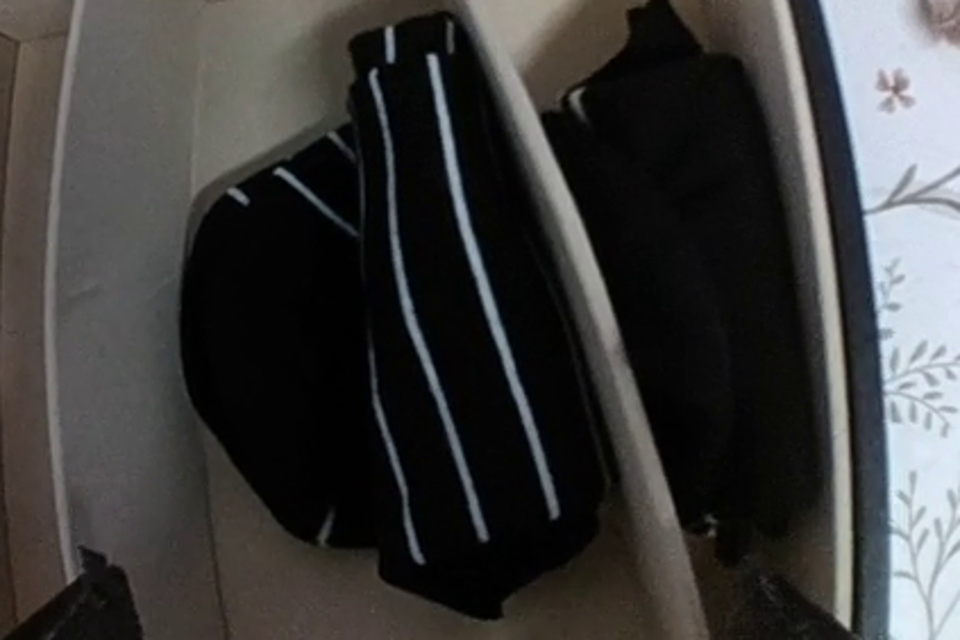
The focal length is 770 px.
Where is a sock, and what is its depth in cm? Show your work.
Position in the image: (275, 332)
Endpoints: (265, 171), (284, 526)
Apparent size = sqrt((284 - 265)^2 + (526 - 171)^2) = 356 px
Actual size: about 7.0 cm
Distance = focal length * actual size / apparent size = 770 * 7.0 / 356 = 15.1 cm
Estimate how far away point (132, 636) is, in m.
0.09
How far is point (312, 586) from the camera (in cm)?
15.0
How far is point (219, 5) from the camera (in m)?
0.17
